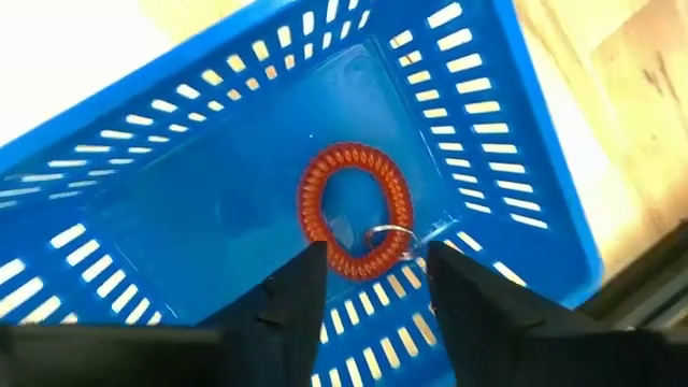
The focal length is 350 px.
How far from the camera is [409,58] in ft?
0.413

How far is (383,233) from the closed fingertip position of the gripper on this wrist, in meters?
0.041

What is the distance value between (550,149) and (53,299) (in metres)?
0.147

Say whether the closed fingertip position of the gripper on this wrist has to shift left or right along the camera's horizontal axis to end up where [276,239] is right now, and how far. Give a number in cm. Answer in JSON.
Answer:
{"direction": "left", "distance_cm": 3.9}

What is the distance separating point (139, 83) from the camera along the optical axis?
0.225 feet

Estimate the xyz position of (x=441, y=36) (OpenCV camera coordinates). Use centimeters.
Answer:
(2.9, -4.7, 10.3)

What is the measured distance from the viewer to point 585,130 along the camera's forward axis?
0.159 meters

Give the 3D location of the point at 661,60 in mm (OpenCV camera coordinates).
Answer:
(143, -61, 157)

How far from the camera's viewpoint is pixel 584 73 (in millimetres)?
152

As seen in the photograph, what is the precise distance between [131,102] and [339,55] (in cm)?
8.0

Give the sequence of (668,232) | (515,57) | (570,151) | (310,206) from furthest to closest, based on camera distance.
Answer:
(668,232)
(570,151)
(310,206)
(515,57)

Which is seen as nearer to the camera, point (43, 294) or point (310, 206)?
point (43, 294)

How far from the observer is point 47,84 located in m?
0.120

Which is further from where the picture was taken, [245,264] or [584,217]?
[245,264]

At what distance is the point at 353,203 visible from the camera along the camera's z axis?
5.70 inches

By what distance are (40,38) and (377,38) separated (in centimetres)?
11.6

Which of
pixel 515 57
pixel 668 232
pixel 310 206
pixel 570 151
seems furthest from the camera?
pixel 668 232

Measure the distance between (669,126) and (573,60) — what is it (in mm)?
63

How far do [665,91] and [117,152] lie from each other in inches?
8.87

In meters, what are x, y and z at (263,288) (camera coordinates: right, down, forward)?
(-0.017, 0.019, 0.072)

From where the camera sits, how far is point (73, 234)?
0.117 m

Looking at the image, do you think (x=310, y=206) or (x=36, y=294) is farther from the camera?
(x=310, y=206)

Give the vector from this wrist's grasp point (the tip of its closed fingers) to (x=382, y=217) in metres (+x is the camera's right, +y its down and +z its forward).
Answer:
(0.005, -0.009, 0.039)

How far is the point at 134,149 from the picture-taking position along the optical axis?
4.32 inches

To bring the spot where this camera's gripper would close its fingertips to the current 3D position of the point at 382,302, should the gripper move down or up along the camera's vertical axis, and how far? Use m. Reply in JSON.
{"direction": "down", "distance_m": 0.026}

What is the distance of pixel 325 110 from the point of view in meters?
0.135

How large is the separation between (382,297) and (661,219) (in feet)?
0.503
